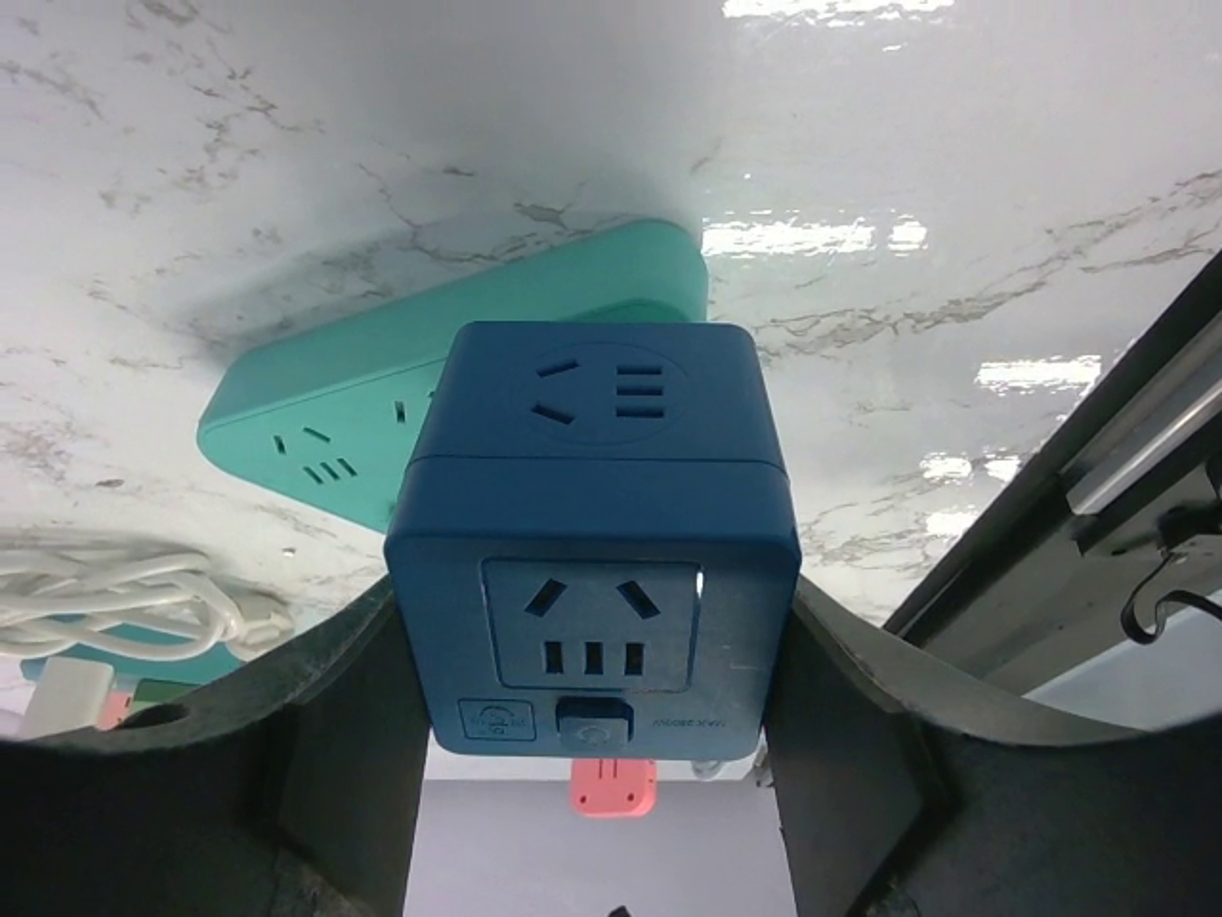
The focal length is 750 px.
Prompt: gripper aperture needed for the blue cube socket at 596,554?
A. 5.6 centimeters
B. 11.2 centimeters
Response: A

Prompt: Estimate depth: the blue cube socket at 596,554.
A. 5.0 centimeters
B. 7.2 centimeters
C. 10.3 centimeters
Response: C

